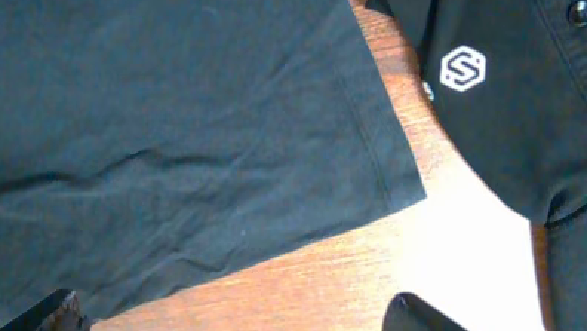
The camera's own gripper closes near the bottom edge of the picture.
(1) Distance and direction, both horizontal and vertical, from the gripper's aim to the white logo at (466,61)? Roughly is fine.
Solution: 12 cm right and 0 cm up
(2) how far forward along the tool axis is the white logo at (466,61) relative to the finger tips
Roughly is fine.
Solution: 18 cm
